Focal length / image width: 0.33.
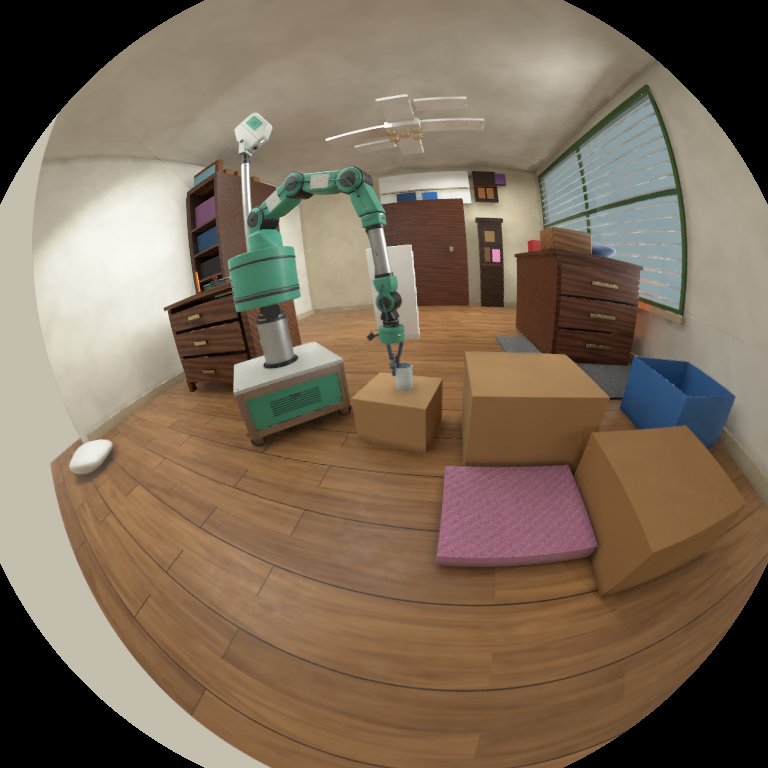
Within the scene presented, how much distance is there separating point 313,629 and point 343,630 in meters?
0.077

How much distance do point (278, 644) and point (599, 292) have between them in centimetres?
248.7

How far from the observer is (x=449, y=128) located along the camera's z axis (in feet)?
5.584

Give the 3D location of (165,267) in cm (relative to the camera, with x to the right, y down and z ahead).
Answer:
(-239.6, -127.7, 186.3)

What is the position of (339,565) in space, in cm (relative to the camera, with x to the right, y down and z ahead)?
(-12.8, 52.0, 59.6)

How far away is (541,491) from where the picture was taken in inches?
26.51

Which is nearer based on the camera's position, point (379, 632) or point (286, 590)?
point (379, 632)

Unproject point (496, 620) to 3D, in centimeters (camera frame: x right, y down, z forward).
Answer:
(27.5, 57.7, 38.8)

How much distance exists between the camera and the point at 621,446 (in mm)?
522

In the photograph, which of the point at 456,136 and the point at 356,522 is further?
the point at 456,136

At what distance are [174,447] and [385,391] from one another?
4.297 feet

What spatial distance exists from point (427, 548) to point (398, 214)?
183.98 inches

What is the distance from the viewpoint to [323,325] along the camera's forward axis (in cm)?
374.7

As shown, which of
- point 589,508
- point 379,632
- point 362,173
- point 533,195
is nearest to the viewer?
point 379,632

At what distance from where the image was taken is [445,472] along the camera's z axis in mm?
833

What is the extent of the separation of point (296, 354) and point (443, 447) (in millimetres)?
924

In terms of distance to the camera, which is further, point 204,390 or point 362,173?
point 204,390

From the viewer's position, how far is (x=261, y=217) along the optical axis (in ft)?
2.988

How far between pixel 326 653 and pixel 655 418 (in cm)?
156.7

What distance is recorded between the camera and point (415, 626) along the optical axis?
41.5 cm

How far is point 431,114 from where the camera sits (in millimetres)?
1702

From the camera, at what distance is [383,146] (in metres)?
2.172

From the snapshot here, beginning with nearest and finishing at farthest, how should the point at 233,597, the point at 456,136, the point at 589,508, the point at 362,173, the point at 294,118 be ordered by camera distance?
the point at 233,597 → the point at 589,508 → the point at 362,173 → the point at 294,118 → the point at 456,136
